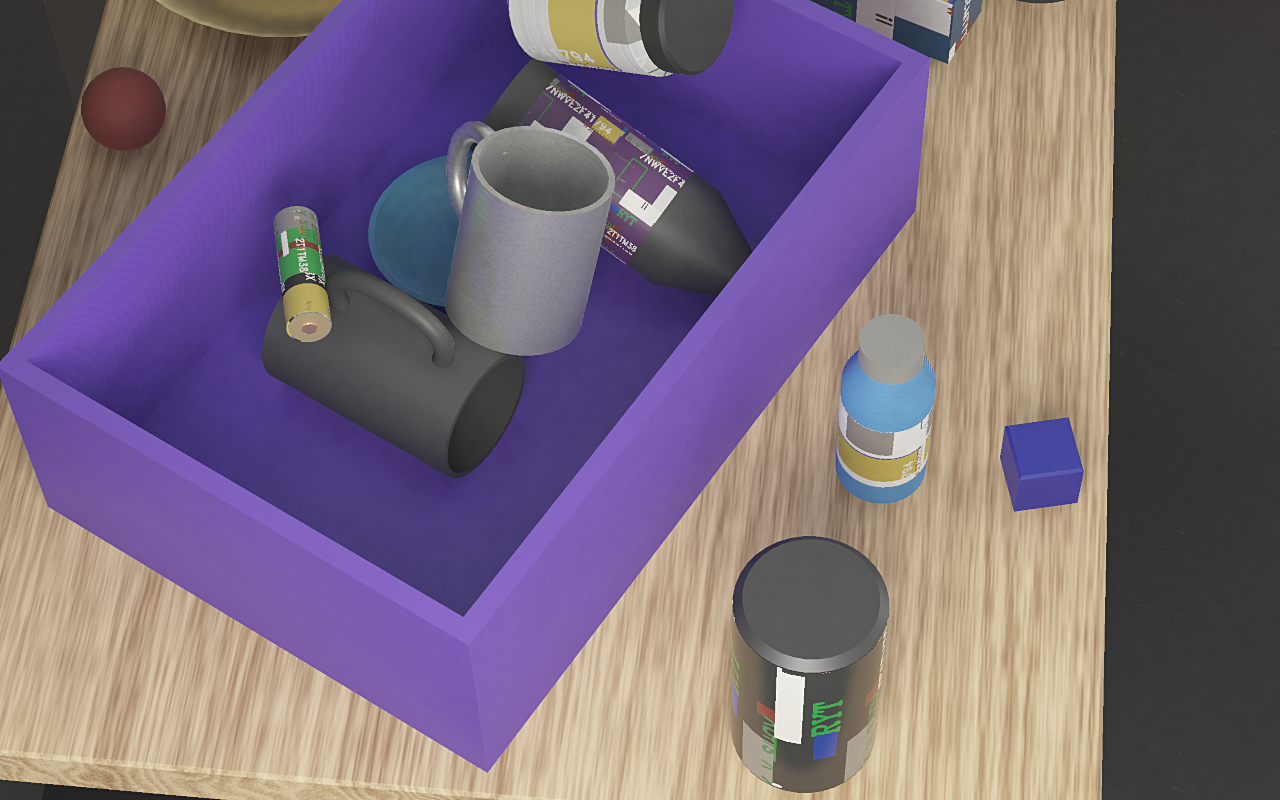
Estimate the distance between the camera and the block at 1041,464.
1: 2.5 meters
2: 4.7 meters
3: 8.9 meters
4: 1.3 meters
4
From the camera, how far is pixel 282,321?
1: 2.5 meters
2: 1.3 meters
2
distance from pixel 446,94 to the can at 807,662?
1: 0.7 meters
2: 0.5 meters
2
